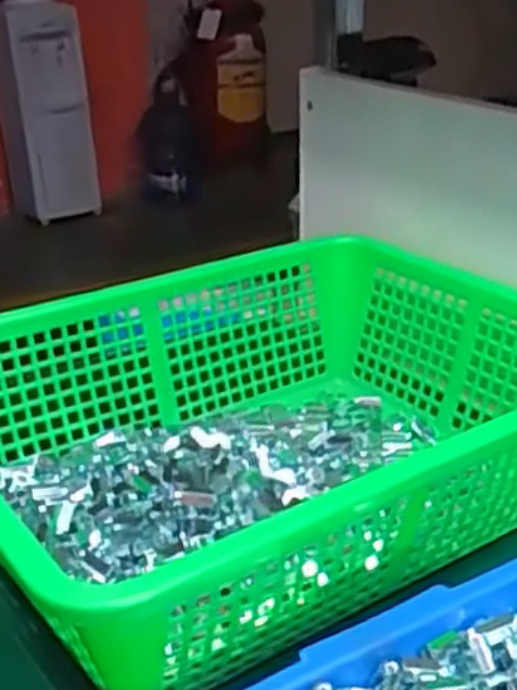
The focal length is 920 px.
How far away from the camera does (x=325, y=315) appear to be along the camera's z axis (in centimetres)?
74.3

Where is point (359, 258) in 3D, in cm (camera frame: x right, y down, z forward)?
(8.0, -6.8, 72.9)

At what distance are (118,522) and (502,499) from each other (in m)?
0.219

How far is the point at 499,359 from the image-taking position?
637 mm

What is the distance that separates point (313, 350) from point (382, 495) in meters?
0.338

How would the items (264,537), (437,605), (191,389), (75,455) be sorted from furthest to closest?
(191,389) → (75,455) → (437,605) → (264,537)

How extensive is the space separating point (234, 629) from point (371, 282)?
37.2cm

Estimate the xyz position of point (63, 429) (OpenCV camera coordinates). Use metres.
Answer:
(-0.134, 0.058, 0.631)

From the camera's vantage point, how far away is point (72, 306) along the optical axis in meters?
0.622

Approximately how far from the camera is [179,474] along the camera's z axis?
0.538m

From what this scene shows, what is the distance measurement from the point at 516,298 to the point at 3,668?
0.399 meters

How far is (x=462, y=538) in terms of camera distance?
1.720 feet

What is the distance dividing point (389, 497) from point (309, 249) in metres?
0.348

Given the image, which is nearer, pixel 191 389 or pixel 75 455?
pixel 75 455

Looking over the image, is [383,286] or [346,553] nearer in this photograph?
[346,553]

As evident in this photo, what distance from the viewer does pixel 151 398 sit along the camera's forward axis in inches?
26.15

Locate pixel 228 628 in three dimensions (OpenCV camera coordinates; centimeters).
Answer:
(-1.4, 13.1, 41.9)

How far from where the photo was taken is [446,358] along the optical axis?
67.6 cm

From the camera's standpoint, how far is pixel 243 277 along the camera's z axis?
70.7 centimetres

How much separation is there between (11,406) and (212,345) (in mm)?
160

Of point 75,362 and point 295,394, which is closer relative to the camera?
point 75,362

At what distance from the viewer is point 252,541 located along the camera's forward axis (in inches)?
14.72

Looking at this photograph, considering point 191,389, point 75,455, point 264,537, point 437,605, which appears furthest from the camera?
point 191,389
